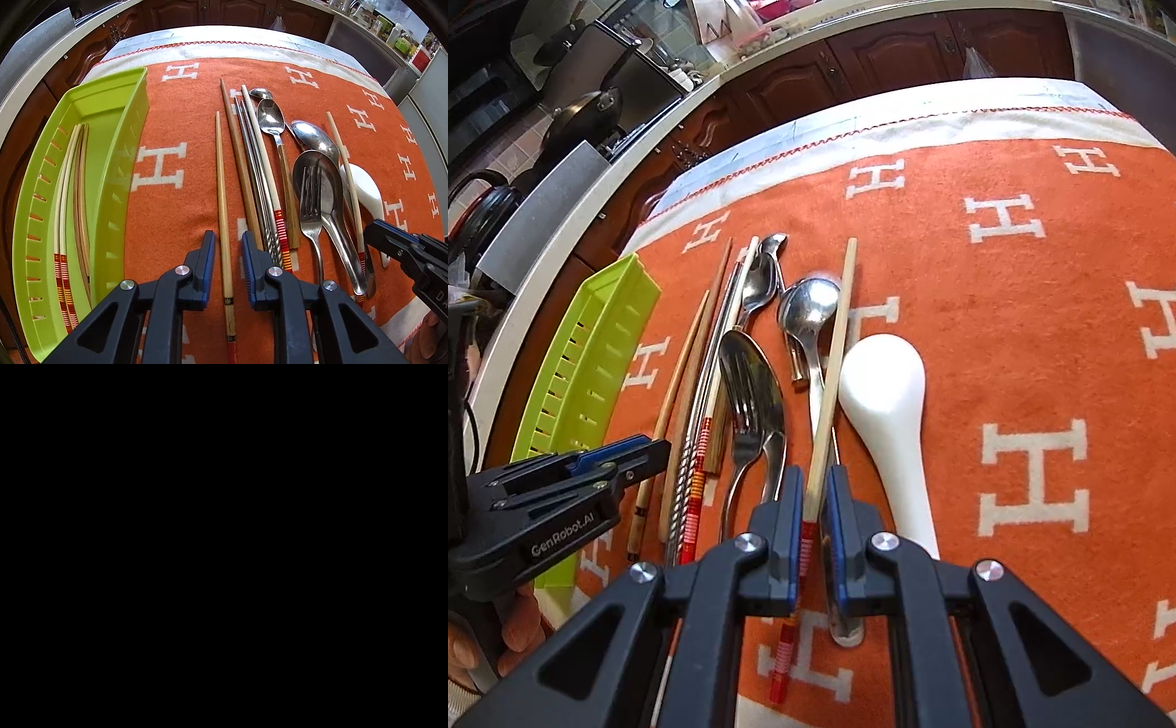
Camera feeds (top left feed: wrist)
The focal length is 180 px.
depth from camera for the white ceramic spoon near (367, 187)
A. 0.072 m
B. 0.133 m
B.
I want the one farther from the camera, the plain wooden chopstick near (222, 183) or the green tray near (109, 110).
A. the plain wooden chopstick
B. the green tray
B.
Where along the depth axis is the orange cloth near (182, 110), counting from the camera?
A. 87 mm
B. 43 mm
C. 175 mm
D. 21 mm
C.
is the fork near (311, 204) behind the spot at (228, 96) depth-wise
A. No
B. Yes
A.
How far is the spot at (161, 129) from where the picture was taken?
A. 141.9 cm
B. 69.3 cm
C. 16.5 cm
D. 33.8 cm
C.
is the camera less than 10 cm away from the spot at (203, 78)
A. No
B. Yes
A.
